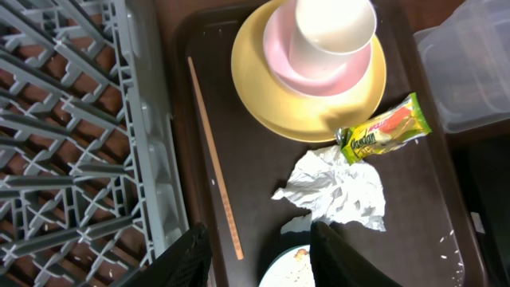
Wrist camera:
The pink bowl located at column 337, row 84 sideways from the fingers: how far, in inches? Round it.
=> About 3 inches to the right.
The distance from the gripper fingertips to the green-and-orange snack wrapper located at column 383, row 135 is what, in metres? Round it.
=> Looks like 0.26 metres.
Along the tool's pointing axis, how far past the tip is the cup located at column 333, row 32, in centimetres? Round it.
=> Estimated 19 centimetres.
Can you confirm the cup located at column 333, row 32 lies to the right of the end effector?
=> Yes.
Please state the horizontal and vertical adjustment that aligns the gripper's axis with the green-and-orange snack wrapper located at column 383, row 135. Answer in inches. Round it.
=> You'd move 6 inches to the right and 2 inches down.
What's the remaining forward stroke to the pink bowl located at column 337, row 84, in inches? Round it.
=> The pink bowl located at column 337, row 84 is 8 inches ahead.
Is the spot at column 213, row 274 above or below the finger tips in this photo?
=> In the photo, the spot at column 213, row 274 is below the finger tips.
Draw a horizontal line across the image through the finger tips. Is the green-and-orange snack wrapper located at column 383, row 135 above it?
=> Yes.
